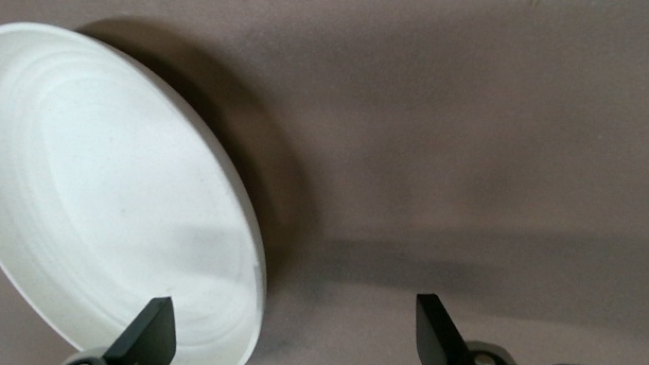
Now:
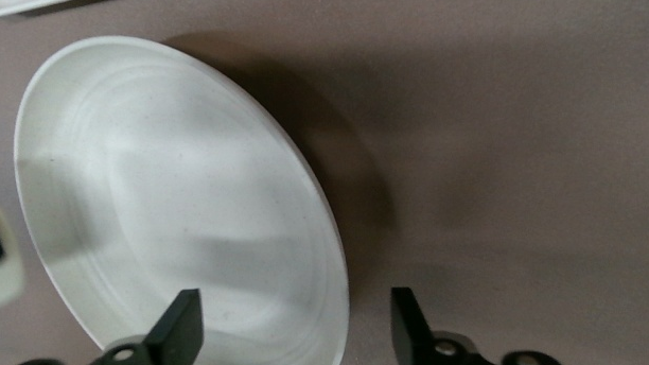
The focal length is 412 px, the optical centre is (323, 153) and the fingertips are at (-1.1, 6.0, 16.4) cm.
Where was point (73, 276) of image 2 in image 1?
[22, 259]
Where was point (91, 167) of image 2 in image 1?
[30, 152]
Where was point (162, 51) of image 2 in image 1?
[76, 38]
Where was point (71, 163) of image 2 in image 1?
[10, 150]
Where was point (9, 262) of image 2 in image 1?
out of view
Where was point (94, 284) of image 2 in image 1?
[44, 266]
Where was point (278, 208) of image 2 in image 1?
[203, 186]
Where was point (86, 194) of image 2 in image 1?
[28, 180]
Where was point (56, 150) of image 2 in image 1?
out of view
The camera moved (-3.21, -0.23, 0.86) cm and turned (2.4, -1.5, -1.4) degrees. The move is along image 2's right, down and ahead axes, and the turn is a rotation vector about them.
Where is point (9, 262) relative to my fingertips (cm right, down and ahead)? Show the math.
In image 1: out of view, so can't triangulate
Estimated depth ~ 18.4 cm
Right of the camera ~ -14.2 cm
Down from the camera ~ 4.9 cm
From the fingertips = (right, down, depth) - fingertips = (-14.2, 4.9, 18.4) - (-1.1, 6.0, 16.4) = (-13.1, -1.1, 2.0) cm
Between the fingers? no
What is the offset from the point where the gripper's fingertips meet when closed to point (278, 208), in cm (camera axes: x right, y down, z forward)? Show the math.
In image 1: (203, 186)
Lens distortion: small
With the camera's turn undone = (203, 186) rotated by (-2.4, 1.5, 1.4) degrees = (213, 200)
Shift in x = 213 - 278 = -65 px
Pixels from centre = 213 - 323 = -110 px
Depth = (focal length * move right - pixels from centre * move ahead) / shift = (412 * (-3.21) - (-110) * 0.86) / (-65) = (-1322.52 - (-94.6)) / (-65) = -1227.92 / (-65) = 18.9 cm
Right of the camera = (x - centre x) * depth / focal length = (278 - 323) * 18.9 / 412 = -2.1 cm
Down from the camera = (y - centre y) * depth / focal length = (208 - 153) * 18.9 / 412 = 2.5 cm
From the fingertips = (right, down, depth) - fingertips = (-2.1, 2.5, 18.9) - (-1.1, 6.0, 16.4) = (-1.0, -3.5, 2.5) cm
Between the fingers? no
